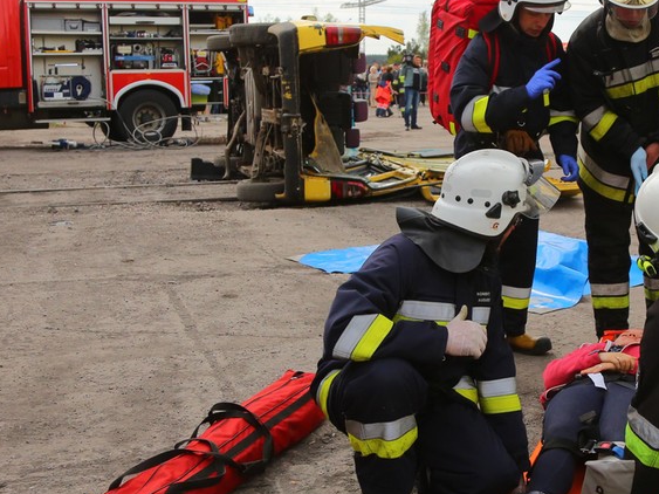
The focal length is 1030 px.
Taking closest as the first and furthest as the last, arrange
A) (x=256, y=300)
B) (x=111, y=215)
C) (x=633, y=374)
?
(x=633, y=374) → (x=256, y=300) → (x=111, y=215)

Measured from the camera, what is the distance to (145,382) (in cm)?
501

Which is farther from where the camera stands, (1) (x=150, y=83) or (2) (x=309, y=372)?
(1) (x=150, y=83)

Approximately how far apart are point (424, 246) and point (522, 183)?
0.39m

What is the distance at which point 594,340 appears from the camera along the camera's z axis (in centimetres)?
551

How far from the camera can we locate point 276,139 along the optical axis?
1099cm

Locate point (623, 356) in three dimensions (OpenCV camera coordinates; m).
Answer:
(1.04, 0.39, 3.57)

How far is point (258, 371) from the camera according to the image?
200 inches

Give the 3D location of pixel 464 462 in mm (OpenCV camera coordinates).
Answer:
(429, 690, 3274)

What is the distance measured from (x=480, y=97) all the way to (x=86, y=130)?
22069 millimetres

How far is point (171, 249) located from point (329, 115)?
2.84 m

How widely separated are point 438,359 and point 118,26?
17.1 metres

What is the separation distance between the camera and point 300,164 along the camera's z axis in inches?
401

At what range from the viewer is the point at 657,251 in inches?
119

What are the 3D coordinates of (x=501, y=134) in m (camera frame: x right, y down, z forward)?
(0.80, -0.53, 4.73)

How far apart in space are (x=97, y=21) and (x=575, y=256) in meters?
13.9

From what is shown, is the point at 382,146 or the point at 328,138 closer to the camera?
the point at 328,138

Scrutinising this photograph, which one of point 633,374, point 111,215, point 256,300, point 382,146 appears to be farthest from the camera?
point 382,146

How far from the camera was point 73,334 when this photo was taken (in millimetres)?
5942

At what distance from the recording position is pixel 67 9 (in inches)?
744

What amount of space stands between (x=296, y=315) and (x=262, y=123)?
4.94m

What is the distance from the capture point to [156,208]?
10.6 m
